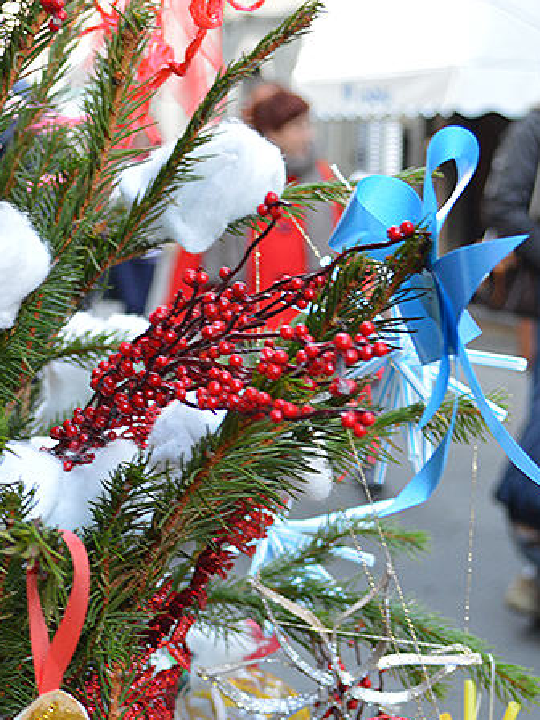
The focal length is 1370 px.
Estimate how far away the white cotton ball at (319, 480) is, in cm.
97.9
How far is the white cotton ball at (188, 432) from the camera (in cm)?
90.8
